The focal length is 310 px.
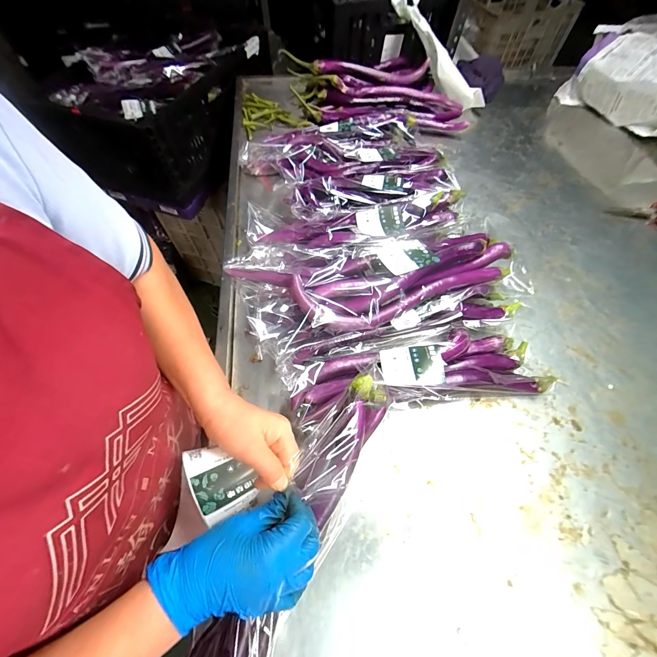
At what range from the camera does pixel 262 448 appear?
0.945 ft

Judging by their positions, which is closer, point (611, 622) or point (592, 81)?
point (611, 622)

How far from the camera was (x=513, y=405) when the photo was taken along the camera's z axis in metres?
0.460

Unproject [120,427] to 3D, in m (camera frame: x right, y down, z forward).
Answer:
(-0.141, 0.067, 0.213)

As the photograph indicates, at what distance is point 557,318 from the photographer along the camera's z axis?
1.727 feet

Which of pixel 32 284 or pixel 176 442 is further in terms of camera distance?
pixel 176 442

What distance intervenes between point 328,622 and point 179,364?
1.044 feet

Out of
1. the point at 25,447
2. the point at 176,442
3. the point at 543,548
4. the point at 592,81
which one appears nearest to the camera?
the point at 25,447

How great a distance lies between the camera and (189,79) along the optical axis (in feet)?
2.841

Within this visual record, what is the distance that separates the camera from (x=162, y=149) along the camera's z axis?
29.98 inches

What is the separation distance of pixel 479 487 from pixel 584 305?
14.63 inches

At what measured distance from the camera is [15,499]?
0.157m

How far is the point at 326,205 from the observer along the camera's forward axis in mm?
582

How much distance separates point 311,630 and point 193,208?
96.9 cm

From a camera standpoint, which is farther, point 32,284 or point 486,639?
point 486,639

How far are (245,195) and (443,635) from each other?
0.780 metres

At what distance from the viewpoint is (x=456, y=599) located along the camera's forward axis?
0.350m

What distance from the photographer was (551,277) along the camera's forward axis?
1.873 ft

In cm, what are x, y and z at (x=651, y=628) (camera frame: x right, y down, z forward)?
(35.2, 32.7, 34.1)

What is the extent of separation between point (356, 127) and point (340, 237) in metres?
0.362

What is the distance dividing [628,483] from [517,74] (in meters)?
0.965

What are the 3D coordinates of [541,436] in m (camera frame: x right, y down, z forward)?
(0.299, 0.151, 0.439)

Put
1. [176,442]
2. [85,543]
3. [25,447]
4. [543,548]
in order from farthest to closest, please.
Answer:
1. [543,548]
2. [176,442]
3. [85,543]
4. [25,447]
